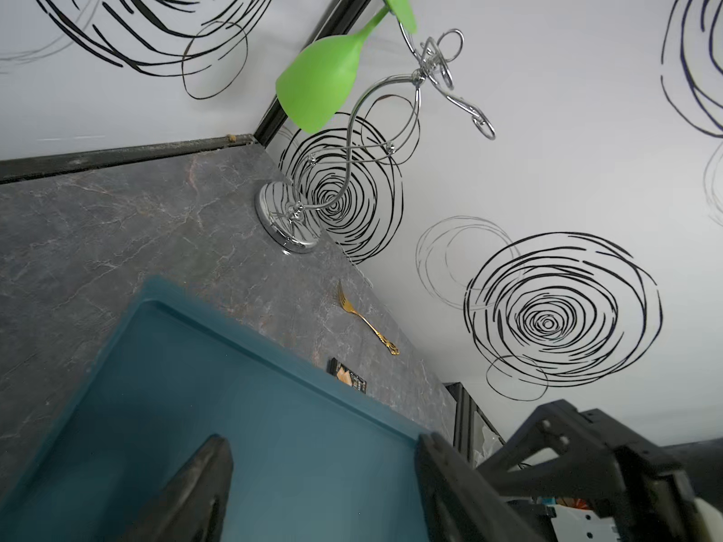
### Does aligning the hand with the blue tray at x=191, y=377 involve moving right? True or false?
false

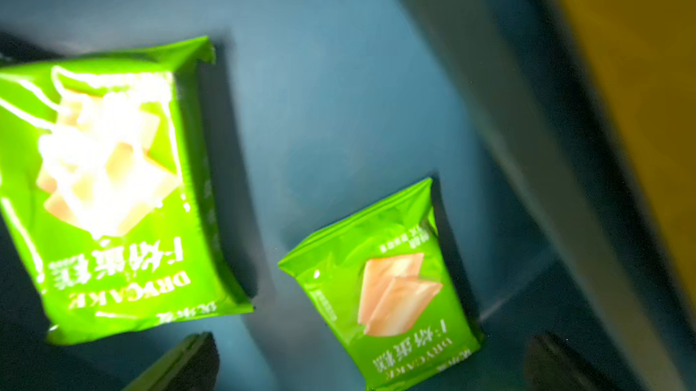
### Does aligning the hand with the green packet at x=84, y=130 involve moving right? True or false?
false

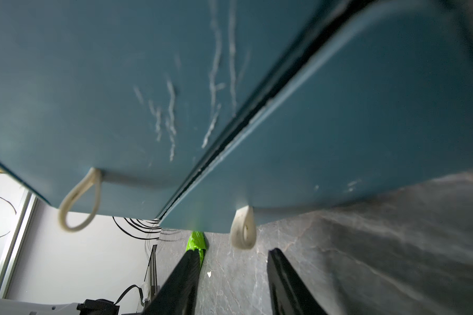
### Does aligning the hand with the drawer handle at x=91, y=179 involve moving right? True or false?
false

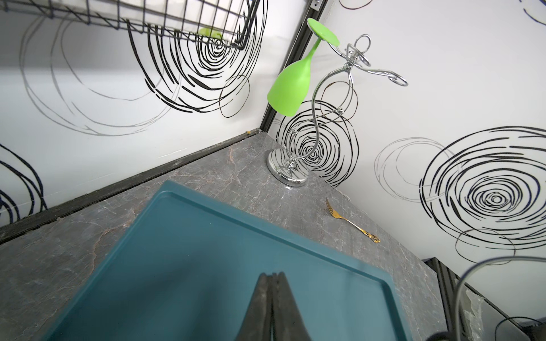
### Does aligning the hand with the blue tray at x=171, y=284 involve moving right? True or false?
false

